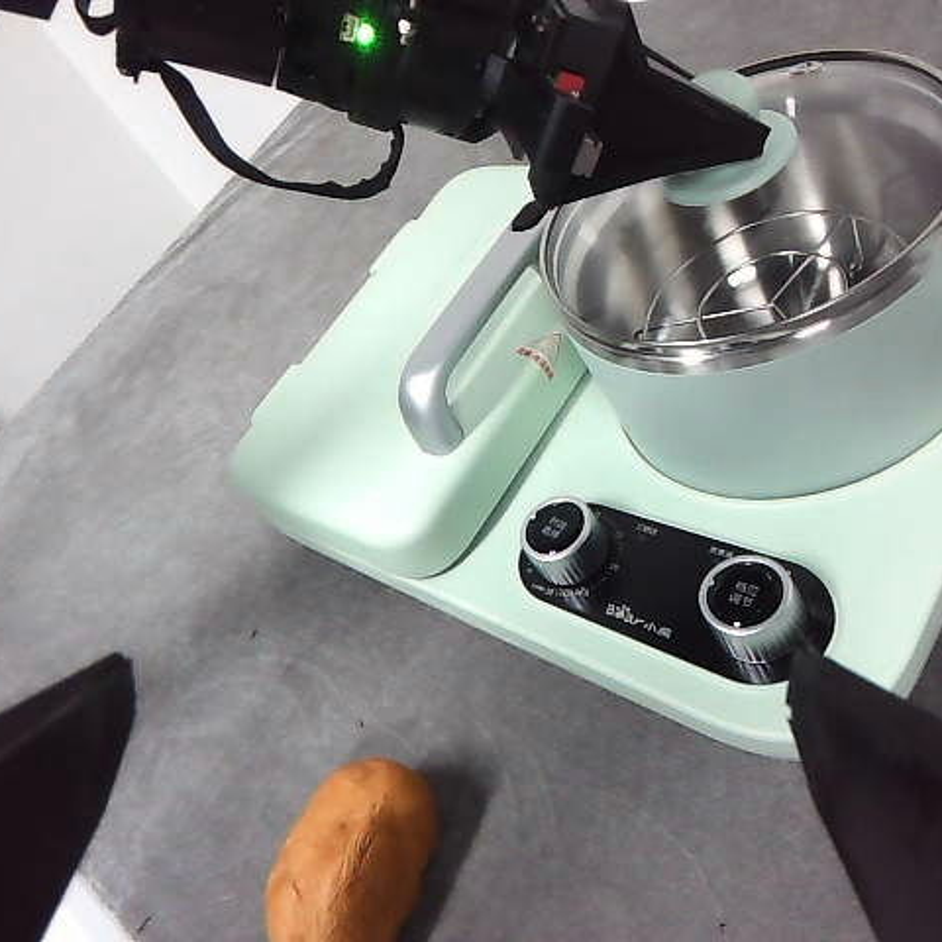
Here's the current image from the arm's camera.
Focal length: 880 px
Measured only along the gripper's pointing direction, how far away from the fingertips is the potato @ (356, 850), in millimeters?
about 171 millimeters
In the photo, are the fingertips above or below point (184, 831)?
above
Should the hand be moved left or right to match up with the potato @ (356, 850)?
left
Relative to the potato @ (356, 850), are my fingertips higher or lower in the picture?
higher
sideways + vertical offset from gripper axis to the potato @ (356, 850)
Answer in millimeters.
42 millimeters to the left, 198 millimeters down
